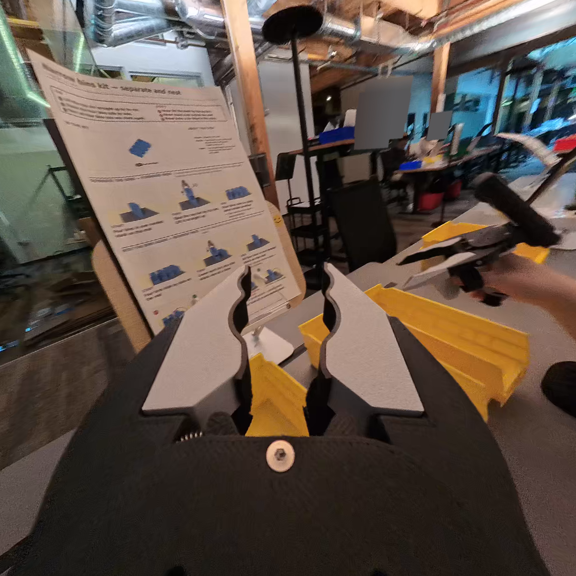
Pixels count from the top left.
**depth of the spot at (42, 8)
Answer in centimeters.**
Around 210.7 cm

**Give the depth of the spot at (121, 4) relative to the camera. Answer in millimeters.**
Around 2216 mm

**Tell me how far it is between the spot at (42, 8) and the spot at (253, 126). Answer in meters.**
Around 1.959 m

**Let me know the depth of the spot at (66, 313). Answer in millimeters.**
Around 2386 mm

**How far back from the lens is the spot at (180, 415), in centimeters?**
Around 6.2 cm

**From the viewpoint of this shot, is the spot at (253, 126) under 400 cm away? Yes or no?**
Yes

